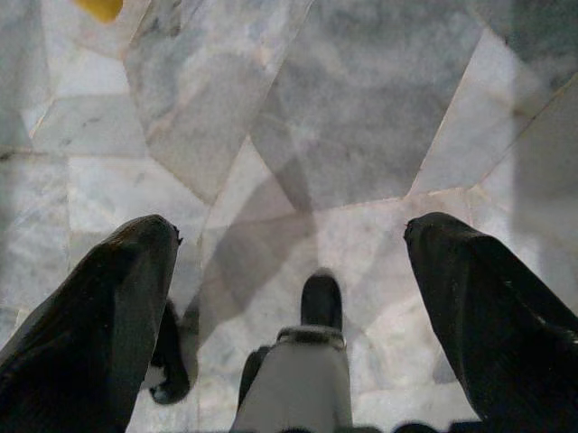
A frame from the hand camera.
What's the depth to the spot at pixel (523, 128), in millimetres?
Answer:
Approximately 631 millimetres.
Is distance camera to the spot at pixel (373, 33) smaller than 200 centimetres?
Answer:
Yes.
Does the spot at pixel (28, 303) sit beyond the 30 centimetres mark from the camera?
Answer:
Yes.
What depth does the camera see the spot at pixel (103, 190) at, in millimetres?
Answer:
Maybe 727 millimetres.
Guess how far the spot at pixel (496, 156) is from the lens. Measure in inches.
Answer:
Maybe 24.9 inches.
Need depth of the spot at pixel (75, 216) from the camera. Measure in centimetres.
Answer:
It's roughly 73.0 centimetres from the lens.
